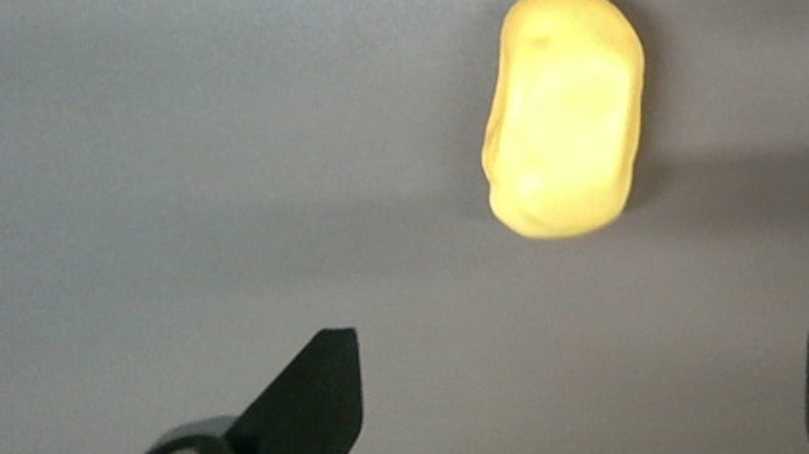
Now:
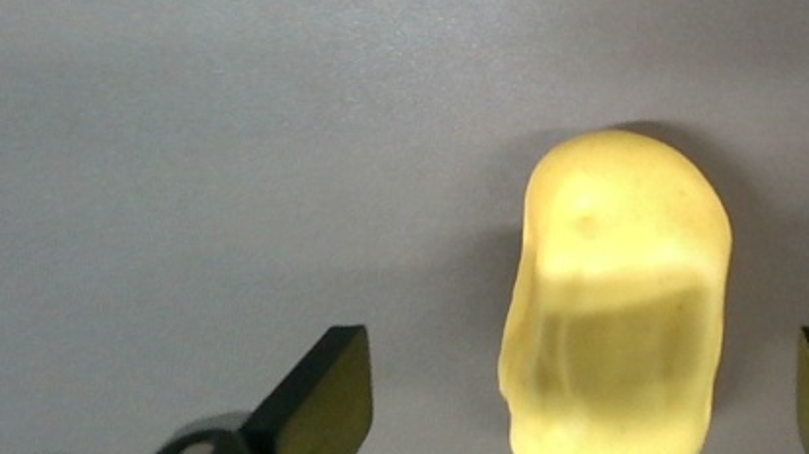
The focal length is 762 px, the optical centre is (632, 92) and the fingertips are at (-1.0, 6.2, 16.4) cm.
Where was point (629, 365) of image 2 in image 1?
[570, 135]
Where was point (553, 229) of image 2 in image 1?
[518, 47]
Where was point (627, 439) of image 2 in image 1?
[568, 187]
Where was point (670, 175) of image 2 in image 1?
[600, 11]
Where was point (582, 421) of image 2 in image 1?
[539, 177]
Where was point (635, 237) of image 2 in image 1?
[573, 50]
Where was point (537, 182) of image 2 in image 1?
[508, 18]
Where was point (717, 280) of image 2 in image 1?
[631, 83]
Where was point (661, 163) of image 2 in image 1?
[593, 3]
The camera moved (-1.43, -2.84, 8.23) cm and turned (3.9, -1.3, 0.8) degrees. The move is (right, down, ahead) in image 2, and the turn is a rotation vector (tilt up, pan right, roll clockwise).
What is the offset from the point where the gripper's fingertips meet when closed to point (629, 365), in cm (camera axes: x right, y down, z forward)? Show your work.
In image 1: (570, 135)
Lens distortion: small
With the camera's turn undone = (570, 135) rotated by (-3.9, 1.3, -0.8) degrees = (588, 188)
Shift in y = 188 − 365 = -177 px
Pixels from centre = 188 − 92 = 96 px
Depth = (focal length × move down − pixels from centre × move ahead) / shift = (762 × (-2.84) − 96 × 8.23) / (-177) = (-2164.08 − 790.08) / (-177) = -2954.16 / (-177) = 16.7 cm
Right of the camera = (x − centre x) × depth / focal length = (629 − 632) × 16.7 / 762 = -0.1 cm
Down from the camera = (y − centre y) × depth / focal length = (365 − 92) × 16.7 / 762 = 6.0 cm
From the fingertips = (right, down, depth) − fingertips = (-0.1, 6.0, 16.7) − (-1.0, 6.2, 16.4) = (0.9, -0.2, 0.3) cm
Between the fingers? yes
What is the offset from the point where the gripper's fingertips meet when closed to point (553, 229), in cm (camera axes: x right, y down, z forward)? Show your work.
In image 1: (518, 47)
Lens distortion: small
With the camera's turn undone = (518, 47) rotated by (-3.9, 1.3, -0.8) degrees = (536, 100)
Shift in y = 100 − 229 = -129 px
Pixels from centre = 100 − 92 = 8 px
Depth = (focal length × move down − pixels from centre × move ahead) / shift = (762 × (-2.84) − 8 × 8.23) / (-129) = (-2164.08 − 65.84) / (-129) = -2229.92 / (-129) = 17.3 cm
Right of the camera = (x − centre x) × depth / focal length = (553 − 632) × 17.3 / 762 = -1.8 cm
Down from the camera = (y − centre y) × depth / focal length = (229 − 92) × 17.3 / 762 = 3.1 cm
From the fingertips = (right, down, depth) − fingertips = (-1.8, 3.1, 17.3) − (-1.0, 6.2, 16.4) = (-0.8, -3.1, 0.9) cm
Between the fingers? no
